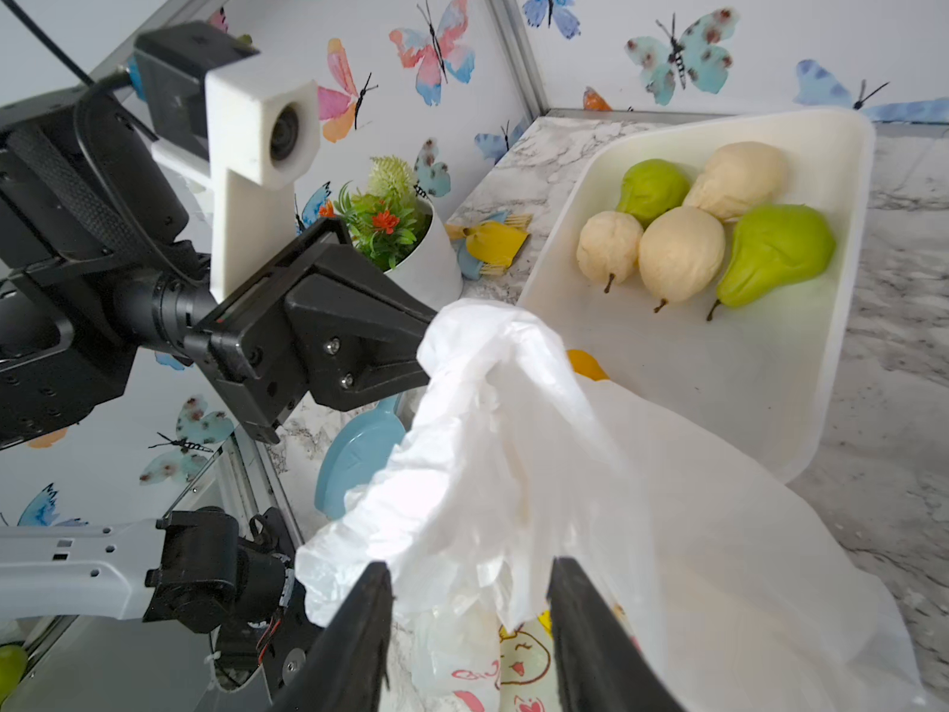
For the fingers to point straight at the green pear located at <781, 243>, how much horizontal and vertical travel is needed? Tell me briefly. Translate 260 mm right and 19 mm up.
How far forward is the blue scoop, measured from the fingertips along where the gripper points? Tell me briefly. Looks like 342 mm.
Say whether the arm needs to shift left or right to align with the white tray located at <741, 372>. Tell me briefly. Right, I think.
In order to align with the blue scoop, should the arm translate left or right? Tell me briefly. Going by the photo, left.
Along the gripper's pointing direction, would the white tray lie beyond a 200 mm advance? Answer yes or no. Yes
How far ahead, along the approach direction, is the green pear located at <781, 243> from the gripper fingers? Tell me briefly. About 271 mm.
